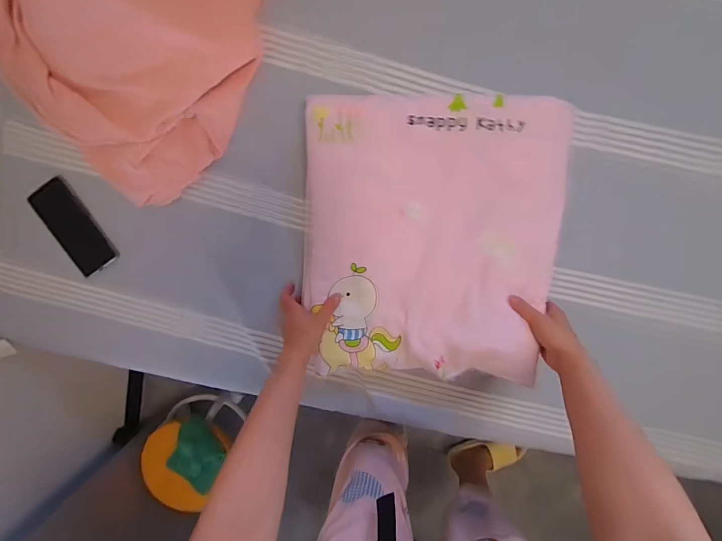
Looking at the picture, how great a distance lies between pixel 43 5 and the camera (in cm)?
52.7

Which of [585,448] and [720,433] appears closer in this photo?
[585,448]

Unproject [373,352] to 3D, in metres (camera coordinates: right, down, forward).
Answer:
(0.020, 0.130, 0.594)

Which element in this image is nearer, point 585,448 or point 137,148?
point 585,448

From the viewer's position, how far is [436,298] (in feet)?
1.879

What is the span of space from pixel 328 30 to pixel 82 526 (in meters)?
1.111

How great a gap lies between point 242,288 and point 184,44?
0.396 metres

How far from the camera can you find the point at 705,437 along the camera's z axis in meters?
0.770

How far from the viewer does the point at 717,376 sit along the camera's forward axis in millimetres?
771

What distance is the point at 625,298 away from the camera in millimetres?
925

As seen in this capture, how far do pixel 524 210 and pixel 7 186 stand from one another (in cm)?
82.3

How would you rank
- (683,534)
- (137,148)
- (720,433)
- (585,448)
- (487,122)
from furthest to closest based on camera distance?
(720,433)
(137,148)
(487,122)
(585,448)
(683,534)

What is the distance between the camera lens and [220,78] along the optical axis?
1.882 feet

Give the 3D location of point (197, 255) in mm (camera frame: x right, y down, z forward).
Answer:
(-294, -27, 681)

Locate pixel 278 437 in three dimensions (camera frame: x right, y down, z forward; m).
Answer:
(-0.094, 0.191, 0.430)

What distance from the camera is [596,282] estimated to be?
979mm

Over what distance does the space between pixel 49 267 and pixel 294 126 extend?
19.87 inches

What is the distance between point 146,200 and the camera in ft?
2.015

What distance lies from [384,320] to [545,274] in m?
0.244

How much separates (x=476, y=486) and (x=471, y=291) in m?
0.674

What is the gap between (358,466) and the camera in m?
0.710

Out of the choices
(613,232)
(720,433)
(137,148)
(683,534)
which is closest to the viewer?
(683,534)

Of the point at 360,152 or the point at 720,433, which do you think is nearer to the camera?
the point at 360,152
